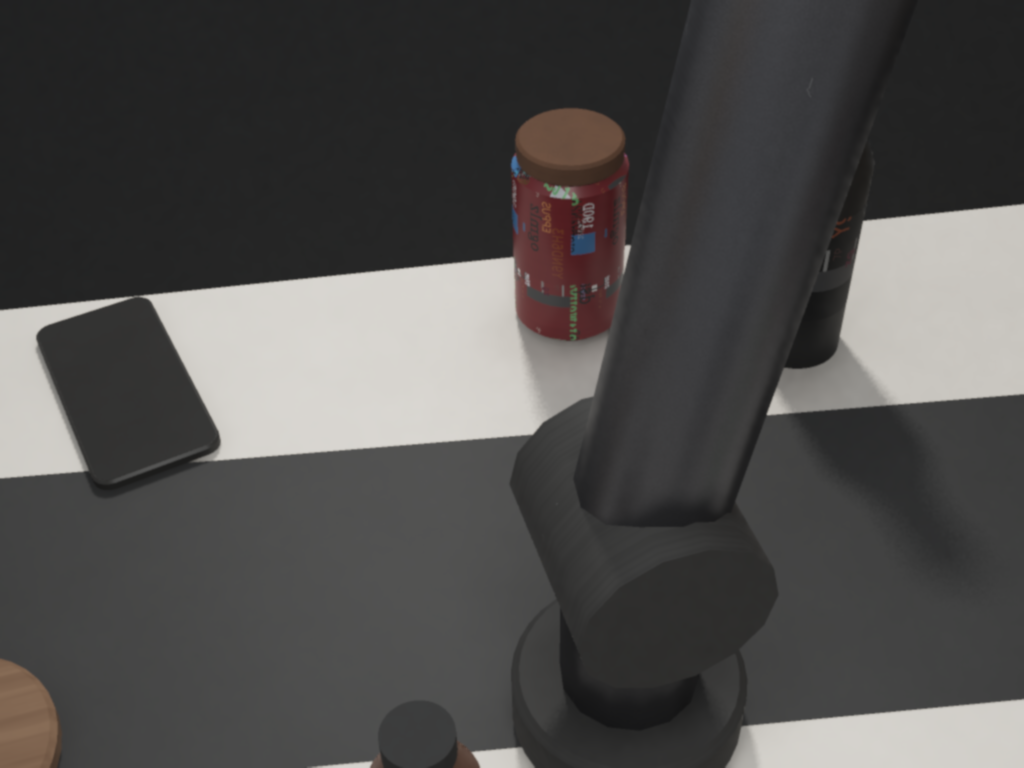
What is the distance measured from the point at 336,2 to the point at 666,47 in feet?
2.487

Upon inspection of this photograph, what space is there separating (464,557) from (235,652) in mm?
133

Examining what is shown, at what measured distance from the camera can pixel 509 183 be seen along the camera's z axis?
243.6 cm

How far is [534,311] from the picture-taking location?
2.761ft

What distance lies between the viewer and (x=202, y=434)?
0.789 metres

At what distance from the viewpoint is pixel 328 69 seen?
274.9cm

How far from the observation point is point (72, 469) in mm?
782

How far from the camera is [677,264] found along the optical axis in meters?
0.439

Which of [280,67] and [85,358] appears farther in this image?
[280,67]

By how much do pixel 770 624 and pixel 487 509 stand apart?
0.561 feet

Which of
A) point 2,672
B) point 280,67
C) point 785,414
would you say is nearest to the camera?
point 2,672

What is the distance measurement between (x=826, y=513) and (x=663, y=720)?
19.3 cm

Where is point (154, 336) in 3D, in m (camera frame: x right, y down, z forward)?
(-0.232, -0.031, 0.855)

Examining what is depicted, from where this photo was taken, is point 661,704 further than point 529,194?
No

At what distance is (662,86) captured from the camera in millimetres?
2673

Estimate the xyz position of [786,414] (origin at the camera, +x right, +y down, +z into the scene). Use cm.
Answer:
(16.8, 1.9, 80.2)

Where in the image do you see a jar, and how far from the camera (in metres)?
[569, 222], 0.783 metres

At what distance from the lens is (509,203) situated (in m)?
2.391
